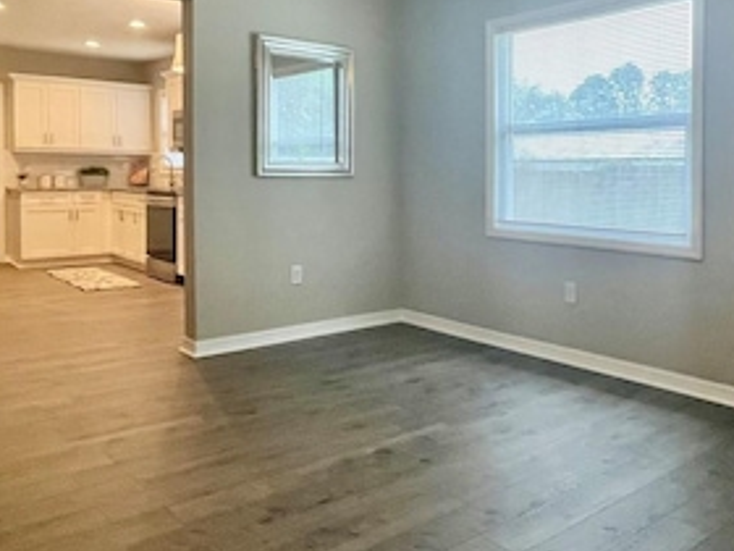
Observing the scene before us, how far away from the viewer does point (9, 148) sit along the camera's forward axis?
28.1 feet

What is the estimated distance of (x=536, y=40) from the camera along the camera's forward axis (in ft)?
13.1

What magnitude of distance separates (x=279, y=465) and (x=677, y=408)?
1862mm

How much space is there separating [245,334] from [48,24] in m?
4.53

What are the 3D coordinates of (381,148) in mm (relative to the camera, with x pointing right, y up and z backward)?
(137, 980, -4955)

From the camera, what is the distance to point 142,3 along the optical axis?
5911 millimetres

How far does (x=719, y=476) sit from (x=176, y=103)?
709 centimetres

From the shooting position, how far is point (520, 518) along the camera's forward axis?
2252 mm

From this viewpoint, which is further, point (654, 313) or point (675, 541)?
point (654, 313)

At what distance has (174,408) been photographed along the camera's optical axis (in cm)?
341

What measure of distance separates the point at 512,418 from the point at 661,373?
3.12ft

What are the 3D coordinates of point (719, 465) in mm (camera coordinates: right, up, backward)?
(1366, -714, -2541)

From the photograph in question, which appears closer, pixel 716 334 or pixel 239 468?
pixel 239 468

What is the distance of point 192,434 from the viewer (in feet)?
10.1

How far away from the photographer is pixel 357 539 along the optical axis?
218cm

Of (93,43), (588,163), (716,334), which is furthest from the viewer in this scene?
(93,43)

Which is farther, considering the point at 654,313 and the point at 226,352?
the point at 226,352

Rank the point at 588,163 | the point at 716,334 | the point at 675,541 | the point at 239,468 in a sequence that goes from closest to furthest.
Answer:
the point at 675,541
the point at 239,468
the point at 716,334
the point at 588,163

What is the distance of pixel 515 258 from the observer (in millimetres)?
4244

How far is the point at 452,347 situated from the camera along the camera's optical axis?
4358mm

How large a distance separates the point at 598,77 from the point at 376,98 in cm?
177

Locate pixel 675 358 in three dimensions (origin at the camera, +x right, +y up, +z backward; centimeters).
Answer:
(161, -41, -339)

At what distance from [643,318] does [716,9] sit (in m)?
1.63
